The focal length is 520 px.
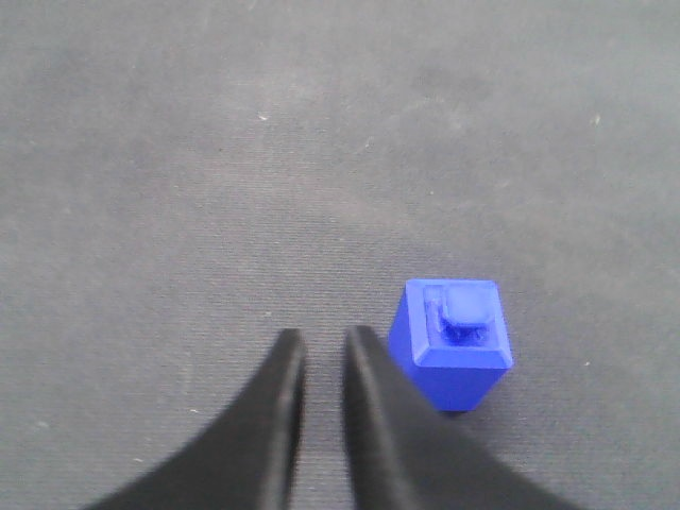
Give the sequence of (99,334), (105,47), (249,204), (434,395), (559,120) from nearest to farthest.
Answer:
(434,395) < (99,334) < (249,204) < (559,120) < (105,47)

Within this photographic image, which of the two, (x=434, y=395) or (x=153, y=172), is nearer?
(x=434, y=395)

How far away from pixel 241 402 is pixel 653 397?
11.93 inches

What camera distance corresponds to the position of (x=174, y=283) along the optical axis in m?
0.336

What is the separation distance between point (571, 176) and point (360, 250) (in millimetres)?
176

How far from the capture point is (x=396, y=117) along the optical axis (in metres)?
0.431

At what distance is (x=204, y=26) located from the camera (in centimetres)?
49.3

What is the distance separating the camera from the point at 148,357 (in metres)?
0.308

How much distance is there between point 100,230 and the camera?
357mm

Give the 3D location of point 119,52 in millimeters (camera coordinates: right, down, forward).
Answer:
(-185, -159, 465)

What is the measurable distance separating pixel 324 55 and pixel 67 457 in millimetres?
365

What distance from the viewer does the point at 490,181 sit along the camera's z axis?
395 mm

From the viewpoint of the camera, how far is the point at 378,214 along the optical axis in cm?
37.3

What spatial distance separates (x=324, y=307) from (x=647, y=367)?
0.641 ft

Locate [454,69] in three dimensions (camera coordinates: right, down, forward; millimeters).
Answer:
(111, -145, 468)

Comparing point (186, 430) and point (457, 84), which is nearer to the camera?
point (186, 430)

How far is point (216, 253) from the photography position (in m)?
0.350

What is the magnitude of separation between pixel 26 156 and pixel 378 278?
27.6 cm

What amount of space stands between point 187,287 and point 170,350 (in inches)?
1.65

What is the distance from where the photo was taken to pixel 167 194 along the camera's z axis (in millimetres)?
376

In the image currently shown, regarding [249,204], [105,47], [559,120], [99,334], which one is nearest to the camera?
[99,334]

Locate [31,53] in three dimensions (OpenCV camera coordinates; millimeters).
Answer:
(-260, -157, 461)

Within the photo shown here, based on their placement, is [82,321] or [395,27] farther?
[395,27]
